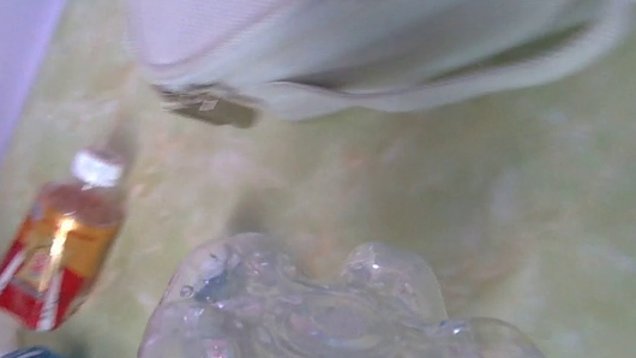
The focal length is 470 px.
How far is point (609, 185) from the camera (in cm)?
16.8
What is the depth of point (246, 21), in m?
0.155
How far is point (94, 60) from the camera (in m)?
0.393
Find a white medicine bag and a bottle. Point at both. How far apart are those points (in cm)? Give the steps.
White medicine bag: at (292, 15), depth: about 14.6 cm
Bottle: at (43, 278), depth: about 31.5 cm
Offset across the image: about 20.2 cm
Depth offset = 31.5 - 14.6 = 16.9 cm
Distance = sqrt(offset across the image^2 + depth offset^2) = sqrt(20.2^2 + 16.9^2) = 26.3 cm
